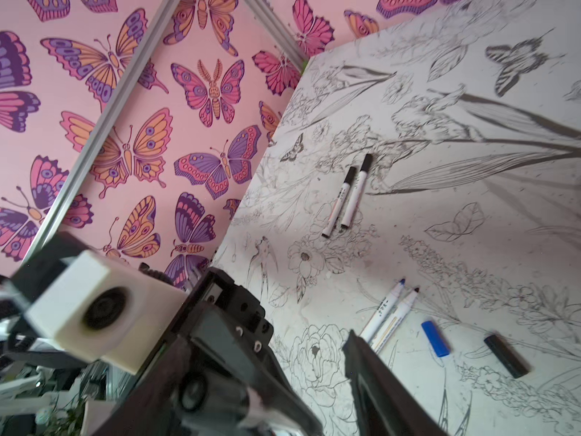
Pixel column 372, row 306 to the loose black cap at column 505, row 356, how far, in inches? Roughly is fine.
I get 6 inches.
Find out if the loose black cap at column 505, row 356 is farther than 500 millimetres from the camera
no
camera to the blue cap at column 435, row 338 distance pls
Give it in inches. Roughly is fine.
That's 12 inches.
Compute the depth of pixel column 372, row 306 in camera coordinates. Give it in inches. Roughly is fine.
Its depth is about 14 inches.
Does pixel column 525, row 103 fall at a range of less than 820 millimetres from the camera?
yes
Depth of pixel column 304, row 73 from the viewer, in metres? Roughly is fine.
Pixel column 304, row 73 sits about 0.75 metres away.
